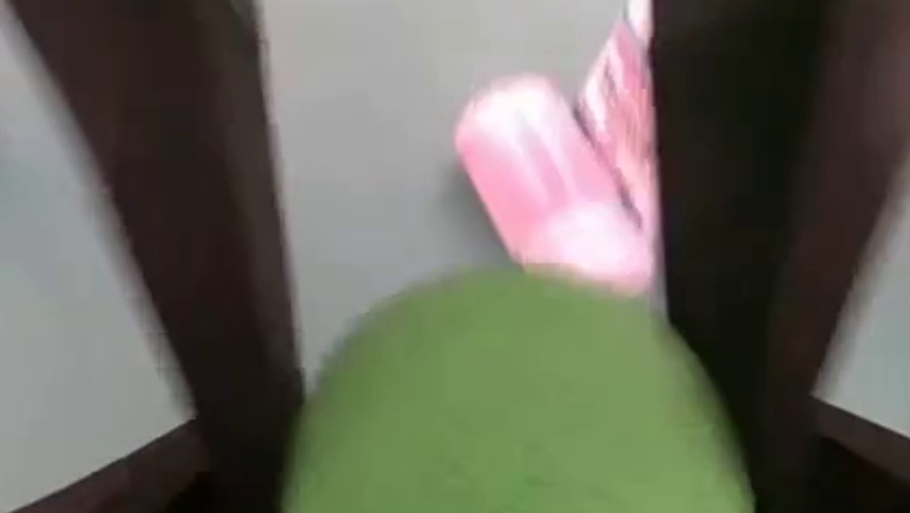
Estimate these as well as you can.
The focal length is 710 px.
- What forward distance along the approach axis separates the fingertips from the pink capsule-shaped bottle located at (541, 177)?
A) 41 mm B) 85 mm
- B
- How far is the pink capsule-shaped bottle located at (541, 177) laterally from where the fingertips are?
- 15 mm to the right
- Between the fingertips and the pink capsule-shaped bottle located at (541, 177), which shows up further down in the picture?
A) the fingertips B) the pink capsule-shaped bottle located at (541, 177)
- A
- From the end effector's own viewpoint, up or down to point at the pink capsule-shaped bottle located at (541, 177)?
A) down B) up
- B
